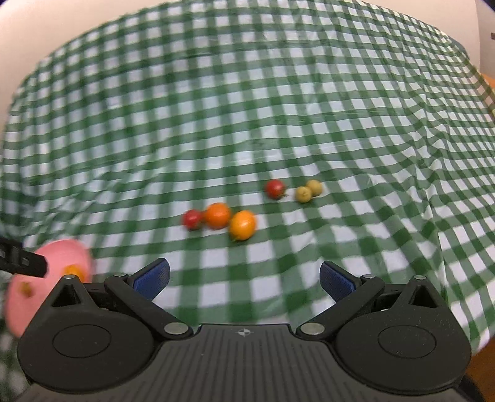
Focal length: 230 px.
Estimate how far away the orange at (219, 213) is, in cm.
34.1
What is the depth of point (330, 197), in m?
0.372
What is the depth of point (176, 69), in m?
0.494
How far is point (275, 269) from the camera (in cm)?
27.7
